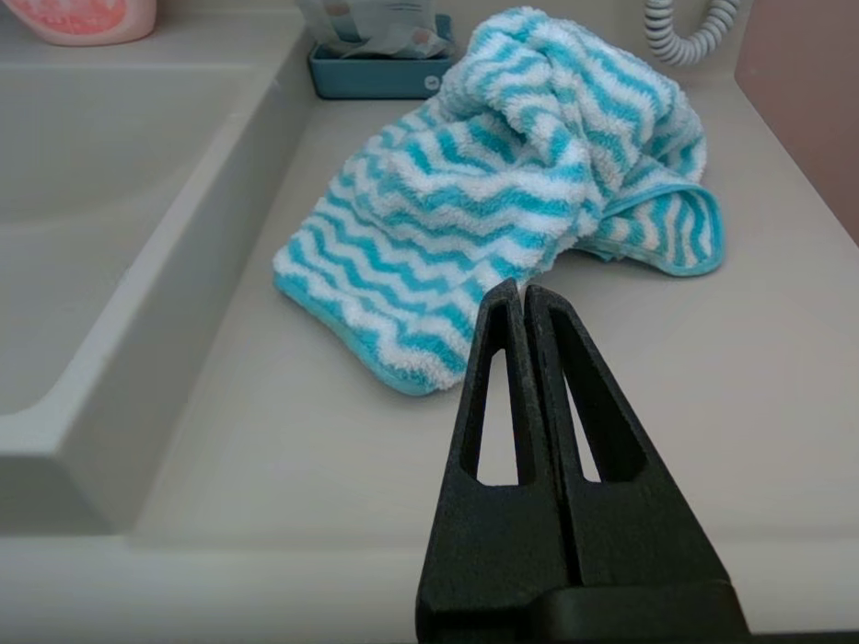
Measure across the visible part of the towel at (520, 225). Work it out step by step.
Physical size ~ 20.7 cm
Endpoints: (375, 374), (665, 77)
Apparent size = sqrt((665 - 375)**2 + (374 - 77)**2) = 415 px
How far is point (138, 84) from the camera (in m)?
0.402
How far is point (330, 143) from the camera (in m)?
0.429
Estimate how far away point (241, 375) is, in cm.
29.0
